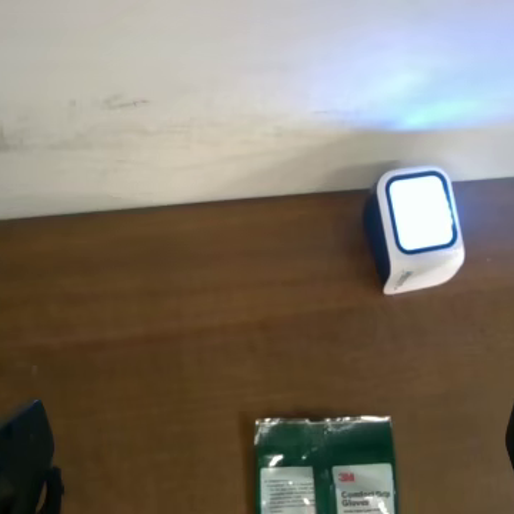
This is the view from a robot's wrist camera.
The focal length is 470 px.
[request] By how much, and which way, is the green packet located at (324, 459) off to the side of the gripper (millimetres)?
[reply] 40 millimetres to the right.
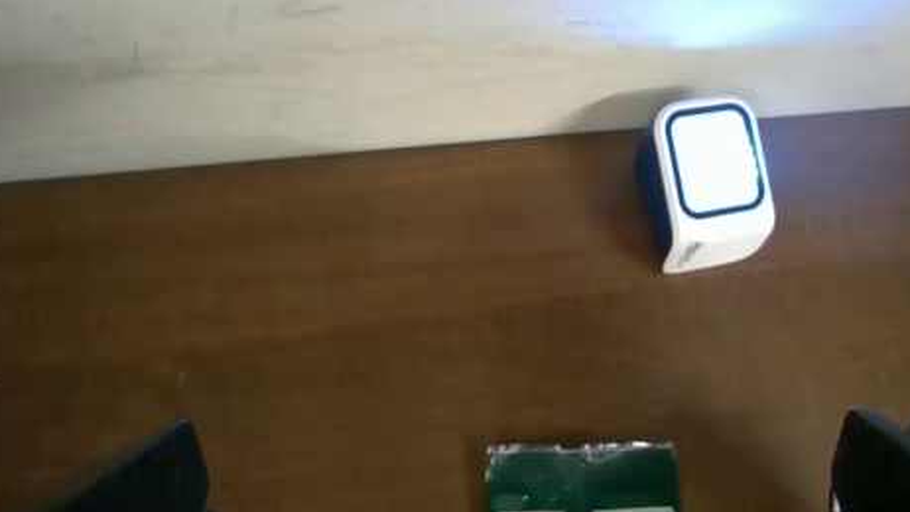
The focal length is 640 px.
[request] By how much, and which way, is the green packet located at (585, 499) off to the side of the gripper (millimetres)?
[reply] 43 millimetres to the right.
